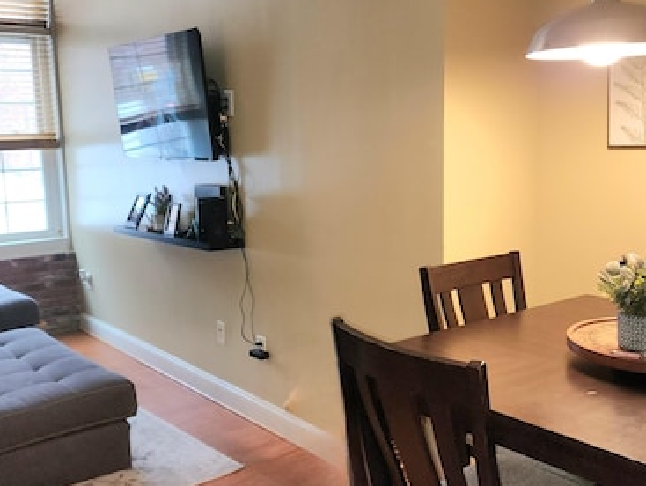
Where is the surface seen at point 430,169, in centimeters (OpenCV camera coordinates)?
(37, -26, 265)

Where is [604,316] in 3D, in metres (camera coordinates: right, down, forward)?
(0.85, 0.22, 2.29)

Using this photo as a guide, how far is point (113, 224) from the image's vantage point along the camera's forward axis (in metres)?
4.80

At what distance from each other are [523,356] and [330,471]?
1481 millimetres

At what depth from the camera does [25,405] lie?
283cm

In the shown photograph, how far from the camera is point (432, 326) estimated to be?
7.43 feet

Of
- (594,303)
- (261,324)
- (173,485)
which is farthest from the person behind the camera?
(261,324)

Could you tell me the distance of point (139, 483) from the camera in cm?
304

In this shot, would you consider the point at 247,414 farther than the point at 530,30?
Yes

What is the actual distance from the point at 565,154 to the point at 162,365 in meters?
2.66

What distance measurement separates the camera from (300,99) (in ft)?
10.4

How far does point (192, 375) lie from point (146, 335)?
2.06 feet

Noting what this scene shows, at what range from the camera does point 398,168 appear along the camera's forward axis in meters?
2.77

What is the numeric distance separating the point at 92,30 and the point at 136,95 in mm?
1041

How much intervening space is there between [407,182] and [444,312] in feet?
2.04

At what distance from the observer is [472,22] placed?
8.51 ft

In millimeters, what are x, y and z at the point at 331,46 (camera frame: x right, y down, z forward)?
(35, -772, 2977)

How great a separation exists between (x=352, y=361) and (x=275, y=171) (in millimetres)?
1892

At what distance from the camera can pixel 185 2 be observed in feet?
12.3

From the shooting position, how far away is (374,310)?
2973 millimetres

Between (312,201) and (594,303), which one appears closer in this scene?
(594,303)

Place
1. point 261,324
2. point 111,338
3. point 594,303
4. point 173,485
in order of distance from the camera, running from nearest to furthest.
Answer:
point 594,303, point 173,485, point 261,324, point 111,338
